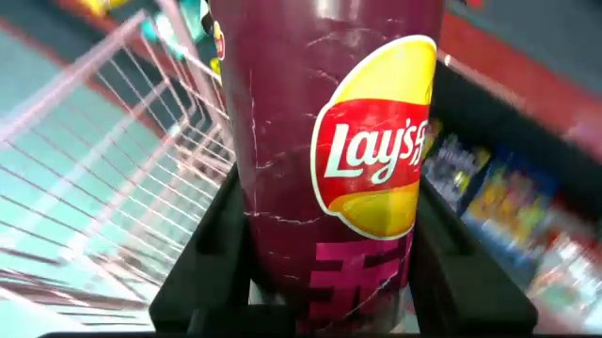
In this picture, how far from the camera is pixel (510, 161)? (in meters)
0.711 meters
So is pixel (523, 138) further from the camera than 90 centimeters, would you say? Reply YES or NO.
NO
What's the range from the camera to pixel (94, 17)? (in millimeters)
716 millimeters
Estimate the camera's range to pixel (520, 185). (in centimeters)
68.9 centimeters
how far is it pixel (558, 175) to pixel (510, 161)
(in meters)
0.129 meters
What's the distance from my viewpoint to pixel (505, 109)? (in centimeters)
64.8 centimeters
